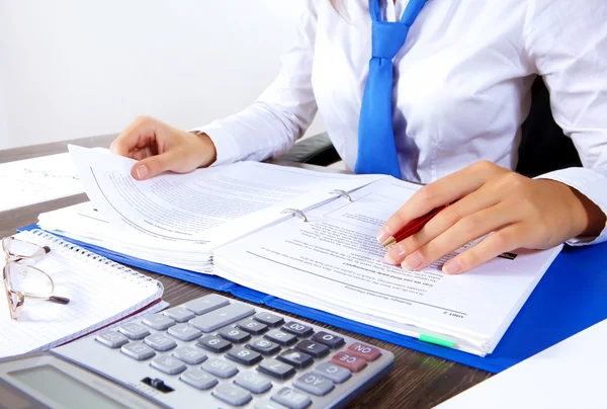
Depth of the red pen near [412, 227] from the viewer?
61.2 centimeters, roughly.
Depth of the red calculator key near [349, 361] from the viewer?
47.5 centimeters, roughly.
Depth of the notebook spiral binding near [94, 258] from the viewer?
60.0 centimeters, roughly.
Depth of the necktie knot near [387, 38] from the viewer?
85.0 centimeters, roughly.
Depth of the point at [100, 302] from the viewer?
54.3 centimeters, roughly.
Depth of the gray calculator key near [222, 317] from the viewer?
51.6 centimeters, roughly.
